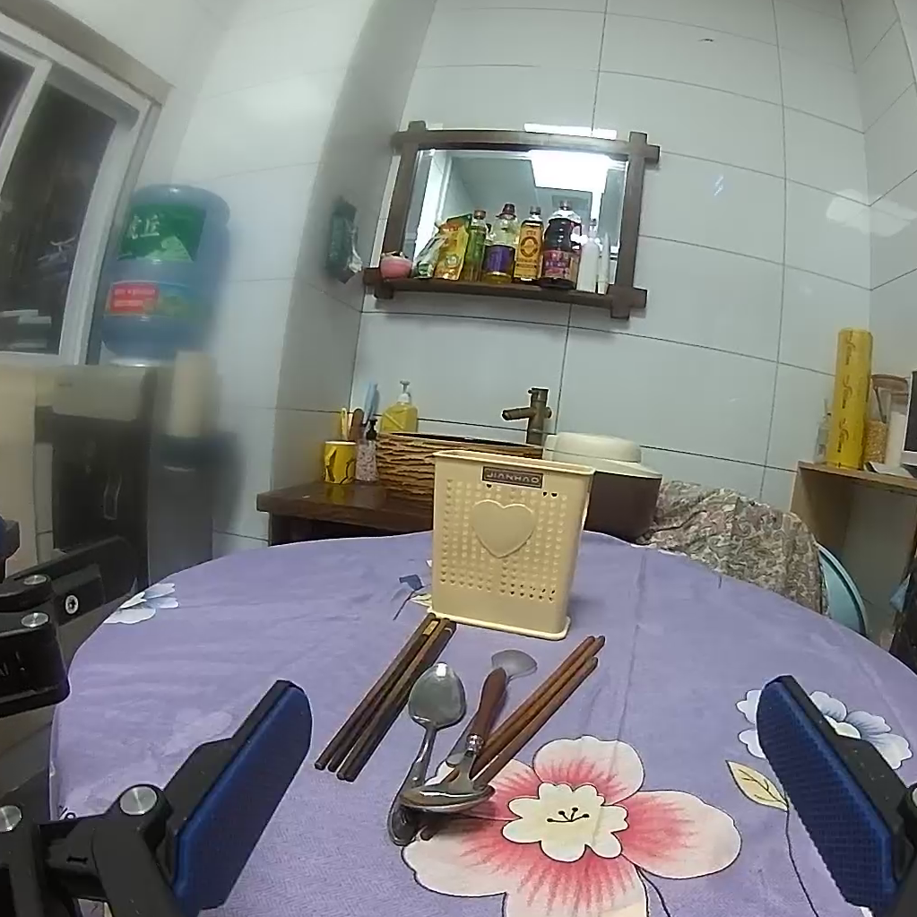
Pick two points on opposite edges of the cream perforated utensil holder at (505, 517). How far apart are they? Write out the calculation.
Actual size ≈ 13.2 cm
Opposite edges: (433, 531), (576, 554)
Size in the image = √((576 − 433)² + (554 − 531)²) = 145 px
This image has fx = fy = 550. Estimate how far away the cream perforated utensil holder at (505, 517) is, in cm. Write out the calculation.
Distance from the camera = focal length × actual size / size in the image = 550 × 13.2 / 145 = 50.1 cm
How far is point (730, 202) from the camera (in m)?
1.327
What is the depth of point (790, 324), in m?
1.373
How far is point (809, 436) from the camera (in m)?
1.421
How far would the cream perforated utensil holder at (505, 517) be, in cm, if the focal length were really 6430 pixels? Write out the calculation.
Distance from the camera = focal length × actual size / size in the image = 6430 × 13.2 / 145 = 585.4 cm
